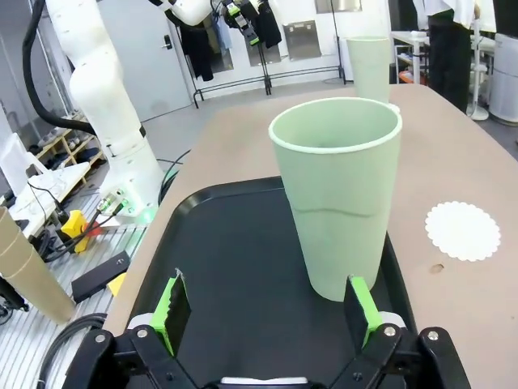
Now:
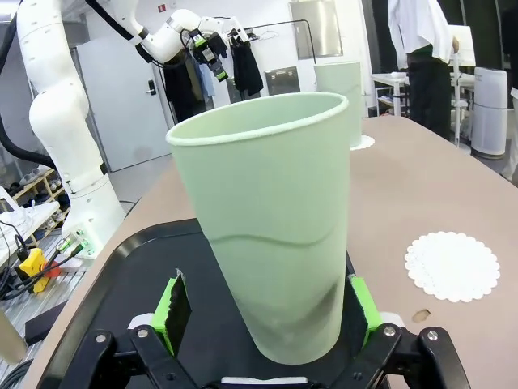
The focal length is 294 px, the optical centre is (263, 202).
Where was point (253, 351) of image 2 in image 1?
[310, 292]
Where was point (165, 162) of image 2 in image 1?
[182, 115]
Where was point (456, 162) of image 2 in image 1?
[472, 137]
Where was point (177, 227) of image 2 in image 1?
[229, 188]
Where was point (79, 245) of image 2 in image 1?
[120, 205]
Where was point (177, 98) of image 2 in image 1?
[194, 52]
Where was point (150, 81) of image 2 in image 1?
[166, 36]
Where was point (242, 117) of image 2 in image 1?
[313, 114]
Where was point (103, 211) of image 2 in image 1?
[143, 171]
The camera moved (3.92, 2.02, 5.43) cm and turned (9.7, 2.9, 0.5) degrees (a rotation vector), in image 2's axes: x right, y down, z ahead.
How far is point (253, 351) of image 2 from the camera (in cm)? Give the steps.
In image 1: (310, 292)
Lens distortion: too large to triangulate
Estimated depth: about 19.2 cm
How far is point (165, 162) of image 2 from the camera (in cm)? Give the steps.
In image 1: (182, 115)
Lens distortion: too large to triangulate
Estimated depth: about 367.3 cm
